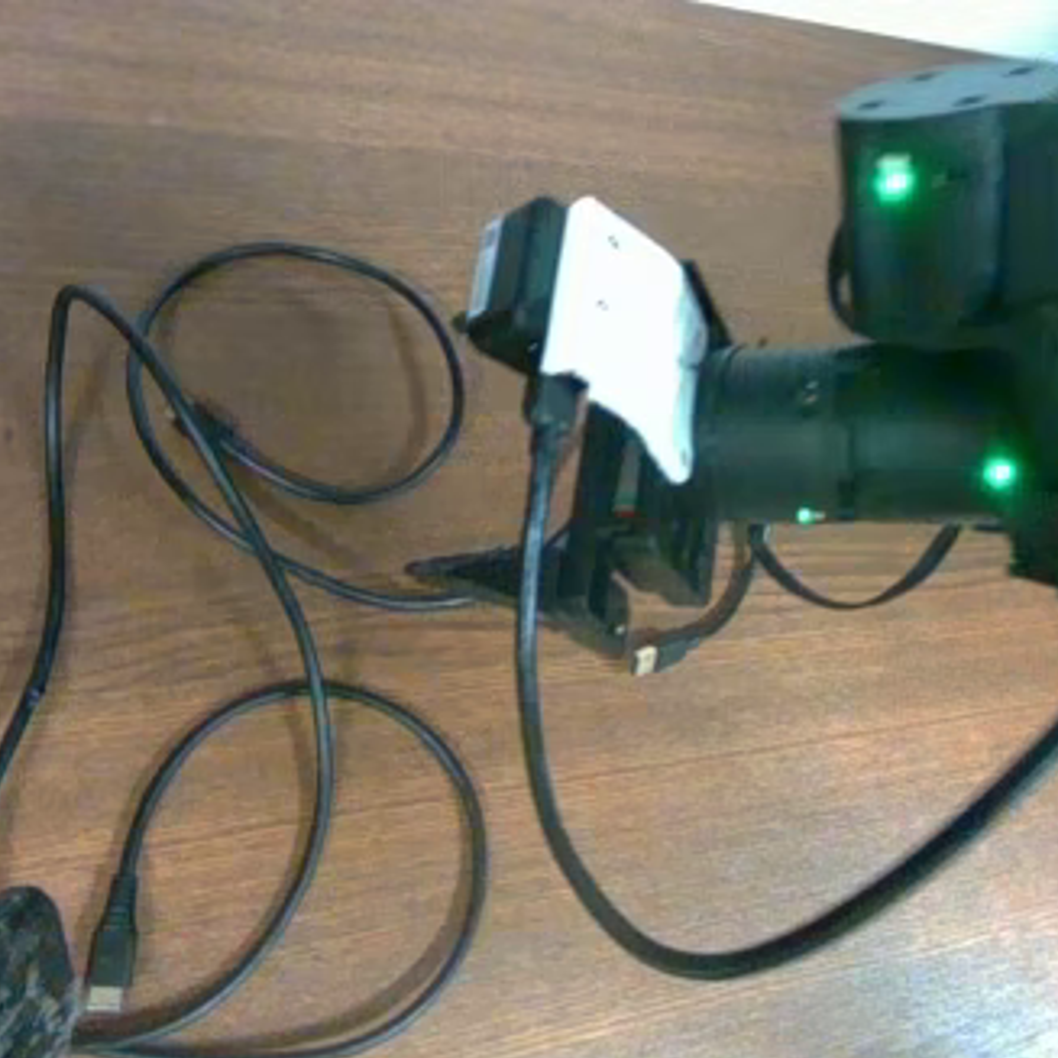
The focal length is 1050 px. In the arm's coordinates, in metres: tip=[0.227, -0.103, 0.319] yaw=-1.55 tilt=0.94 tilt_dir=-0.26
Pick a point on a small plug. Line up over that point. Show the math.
Small plug: pixel (111, 969)
Going straight down, the gripper lands at: (258, 1034)
Offset right in the picture ≈ -0.054 m
Offset up in the picture ≈ 0.020 m
Picture right, in the arm's axes = (cos(yaw), sin(yaw)) = (cos(-1.55), sin(-1.55)) = (0.021, -1.000)
Picture up, in the arm's axes = (-sin(yaw), cos(yaw)) = (1.000, 0.021)
Move = offset right × picture right + offset up × picture up = -0.054 × (0.021, -1.000) + 0.020 × (1.000, 0.021) = (0.019, 0.054) m
Target = tip + move = (0.227, -0.103) + (0.019, 0.054) = (0.246, -0.049) m
Length of the move = √(0.019² + 0.054²) = 0.057 m
Lined up already (within 0.02 m)? 0.057 ≥ 0.02, so no
